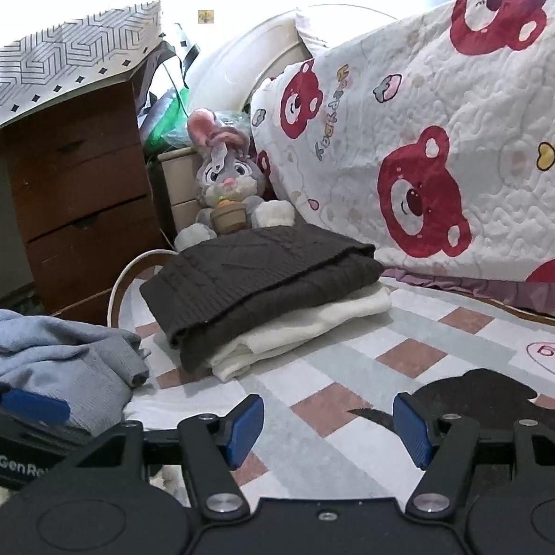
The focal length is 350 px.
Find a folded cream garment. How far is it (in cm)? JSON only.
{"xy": [311, 326], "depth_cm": 47.6}
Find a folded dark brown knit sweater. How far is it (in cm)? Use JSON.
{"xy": [259, 274], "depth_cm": 48.4}
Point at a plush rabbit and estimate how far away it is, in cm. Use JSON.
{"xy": [228, 185], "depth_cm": 85.4}
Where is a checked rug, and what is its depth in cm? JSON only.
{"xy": [329, 373], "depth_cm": 43.8}
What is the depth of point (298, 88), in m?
0.820
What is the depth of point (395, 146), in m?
0.603
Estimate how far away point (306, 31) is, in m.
1.097
